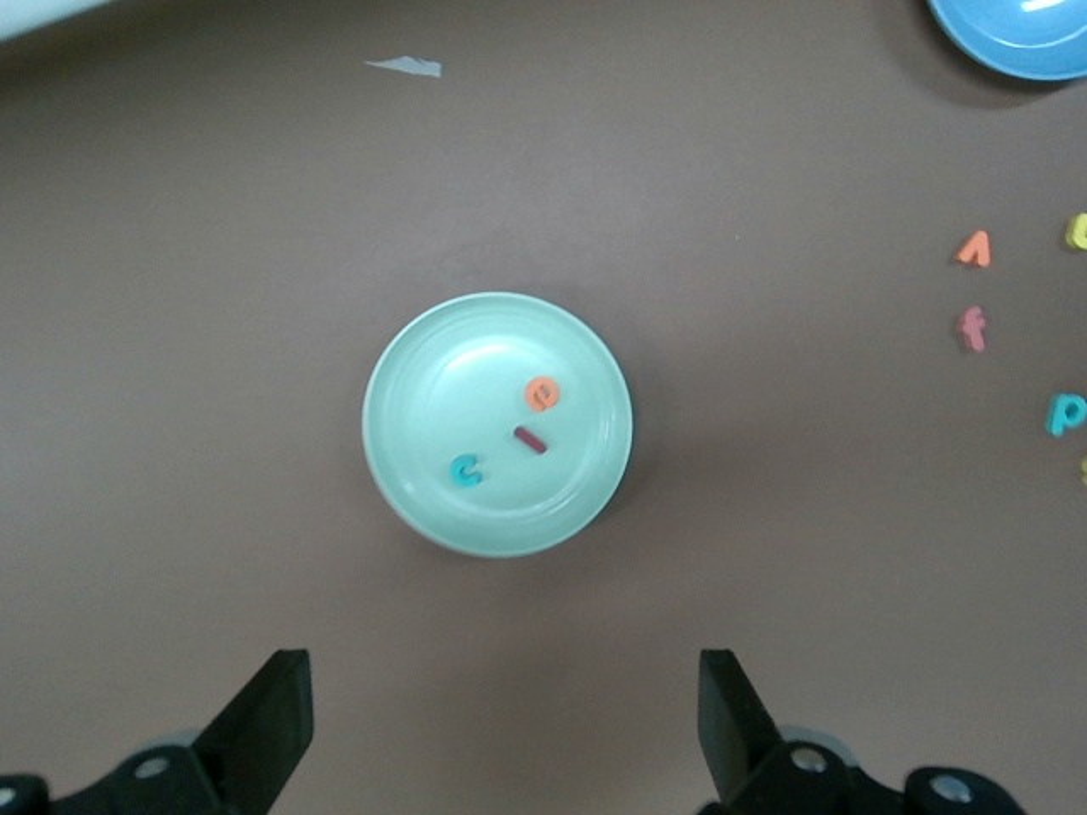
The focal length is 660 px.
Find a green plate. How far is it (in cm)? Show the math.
Location: (450, 403)
Opposite edges: (402, 330), (591, 519)
Span in pixels = sqrt((591 - 402)**2 + (519 - 330)**2) = 267 px
True span ~ 19.7 cm
Distance = focal length * true span / span in pixels = 660 * 19.7 / 267 = 48.7 cm
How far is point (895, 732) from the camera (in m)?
0.554
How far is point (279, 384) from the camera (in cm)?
50.2
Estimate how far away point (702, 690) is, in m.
0.146
